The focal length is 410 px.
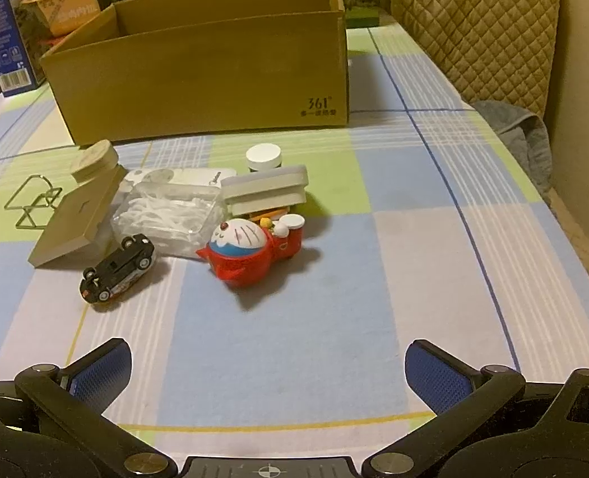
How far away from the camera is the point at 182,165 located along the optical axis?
1.345ft

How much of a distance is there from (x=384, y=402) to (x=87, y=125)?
1.411ft

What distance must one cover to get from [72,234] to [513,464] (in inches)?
12.74

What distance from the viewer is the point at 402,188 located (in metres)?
0.35

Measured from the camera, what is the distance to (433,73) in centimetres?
52.2

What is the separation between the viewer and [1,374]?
0.790ft

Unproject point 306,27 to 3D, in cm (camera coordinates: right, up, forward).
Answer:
(1.3, 19.6, 35.3)

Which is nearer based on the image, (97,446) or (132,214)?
(97,446)

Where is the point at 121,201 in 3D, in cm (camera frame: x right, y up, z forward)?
(-15.4, 3.4, 35.1)

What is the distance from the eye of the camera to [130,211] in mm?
323

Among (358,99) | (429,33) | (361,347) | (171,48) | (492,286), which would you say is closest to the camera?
(361,347)

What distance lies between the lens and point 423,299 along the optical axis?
0.26 m

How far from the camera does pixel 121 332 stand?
0.27m

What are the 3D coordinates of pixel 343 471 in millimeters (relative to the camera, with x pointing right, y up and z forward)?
(8, -35, 56)

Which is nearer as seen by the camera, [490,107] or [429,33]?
[429,33]

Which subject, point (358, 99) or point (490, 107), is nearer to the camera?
point (358, 99)

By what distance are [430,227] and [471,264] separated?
4.7 cm

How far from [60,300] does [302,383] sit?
200 mm

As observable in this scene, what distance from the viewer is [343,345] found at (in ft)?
0.81

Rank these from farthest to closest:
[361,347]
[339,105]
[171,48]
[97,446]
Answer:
[339,105] > [171,48] > [361,347] > [97,446]

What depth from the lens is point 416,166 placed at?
37.5 centimetres

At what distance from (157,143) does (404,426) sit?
1.271 feet

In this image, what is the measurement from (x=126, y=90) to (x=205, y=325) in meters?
0.28
